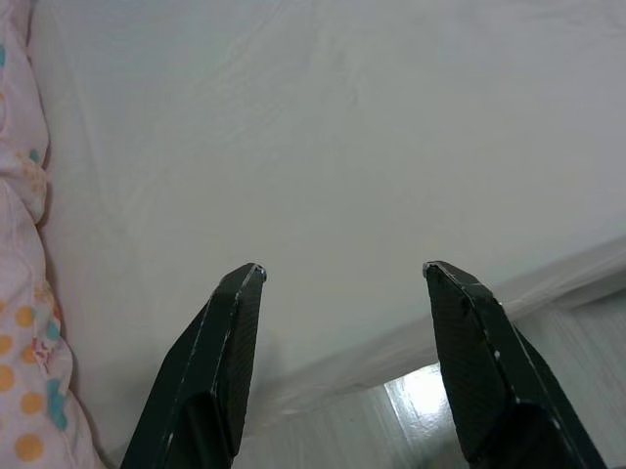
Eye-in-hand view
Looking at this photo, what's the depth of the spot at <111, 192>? 37.4 cm
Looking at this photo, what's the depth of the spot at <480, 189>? 32.9 cm
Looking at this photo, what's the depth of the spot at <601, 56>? 38.7 cm
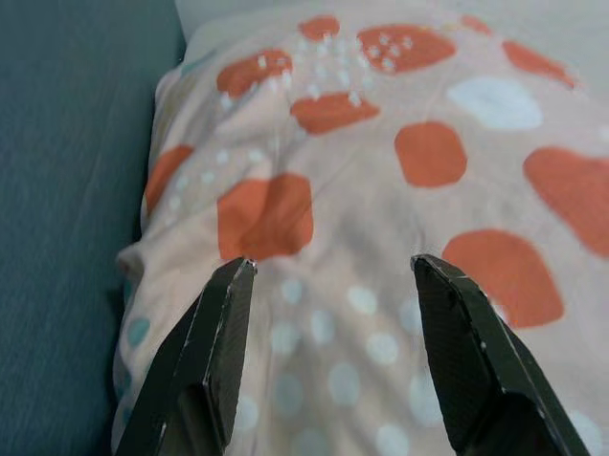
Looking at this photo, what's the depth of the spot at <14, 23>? 20.4 cm
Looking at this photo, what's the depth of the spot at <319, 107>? 24.5 cm
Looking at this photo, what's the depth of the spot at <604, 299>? 13.8 cm
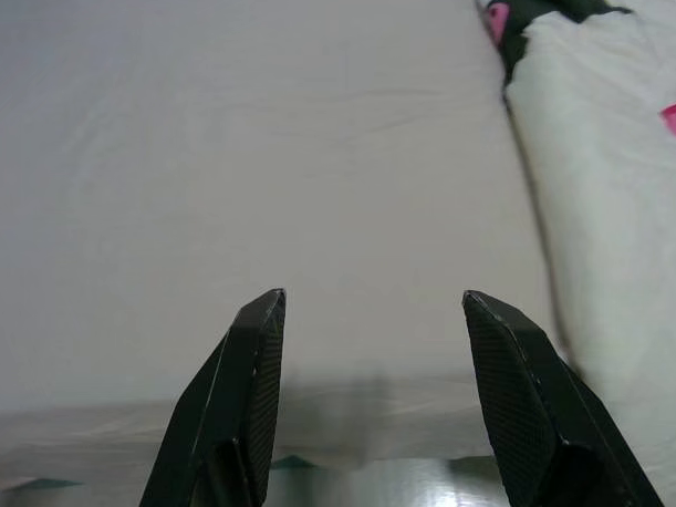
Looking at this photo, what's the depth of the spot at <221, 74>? 46.6 cm
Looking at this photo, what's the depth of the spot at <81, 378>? 30.8 cm
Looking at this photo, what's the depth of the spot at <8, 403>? 30.7 cm
